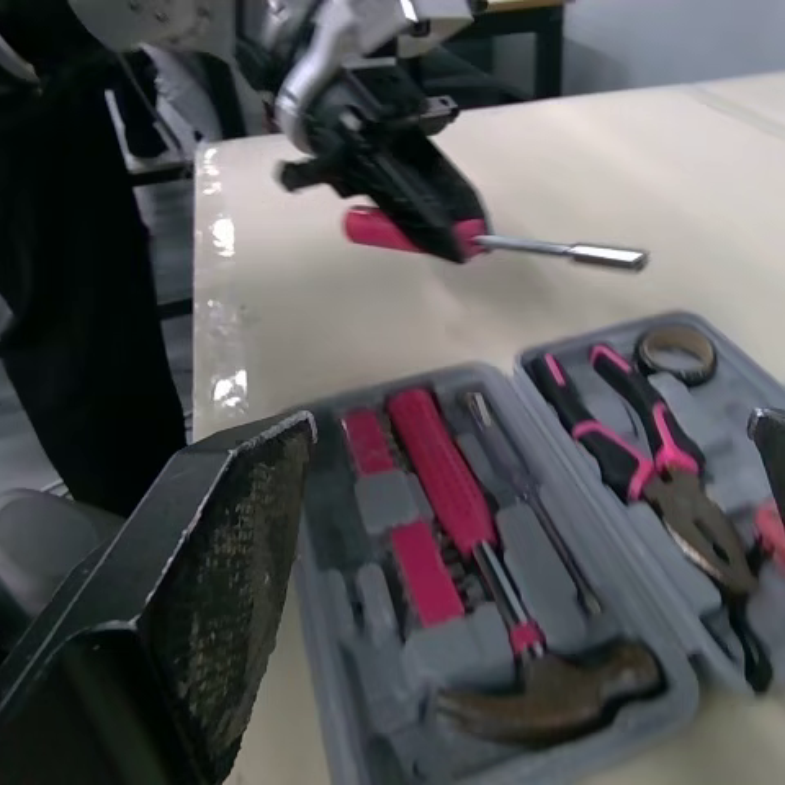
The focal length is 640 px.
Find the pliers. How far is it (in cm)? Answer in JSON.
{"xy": [661, 478], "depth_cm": 27.8}
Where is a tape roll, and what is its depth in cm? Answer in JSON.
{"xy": [676, 339], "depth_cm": 34.9}
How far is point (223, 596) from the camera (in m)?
0.067
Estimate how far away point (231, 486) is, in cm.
7.1
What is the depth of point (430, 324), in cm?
39.2
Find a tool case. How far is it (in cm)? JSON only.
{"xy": [381, 663], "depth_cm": 22.5}
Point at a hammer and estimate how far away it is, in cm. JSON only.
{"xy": [563, 702], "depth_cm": 20.6}
